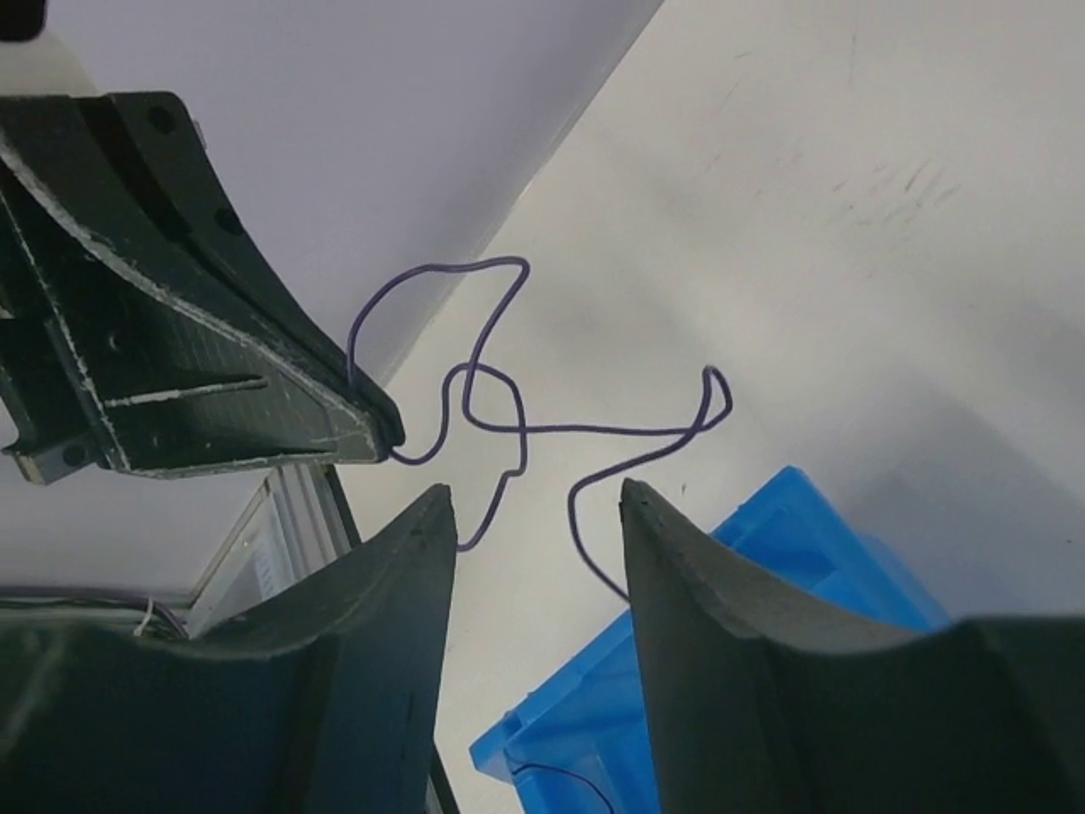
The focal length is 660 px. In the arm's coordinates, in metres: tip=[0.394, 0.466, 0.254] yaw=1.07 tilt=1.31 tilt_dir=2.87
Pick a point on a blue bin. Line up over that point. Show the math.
Blue bin: at (582, 728)
Spot straight below the gripper: (861, 576)
Gap right in the image ≈ -0.128 m
Gap up in the image ≈ -0.070 m
Image right, in the arm's axes = (cos(yaw), sin(yaw)) = (cos(1.07), sin(1.07)) = (0.480, 0.877)
Image up, in the arm's axes = (-sin(yaw), cos(yaw)) = (-0.877, 0.480)
Move = gap right × image right + gap up × image up = -0.128 × (0.480, 0.877) + (-0.070) × (-0.877, 0.480) = (0.000, -0.146) m
Goal = tip + move = (0.394, 0.466) + (0.000, -0.146) = (0.394, 0.320) m
Length of the move = √(0.000² + (-0.146)²) = 0.146 m
Lined up to begin with (within 0.02 m)? 0.146 ≥ 0.02, so no
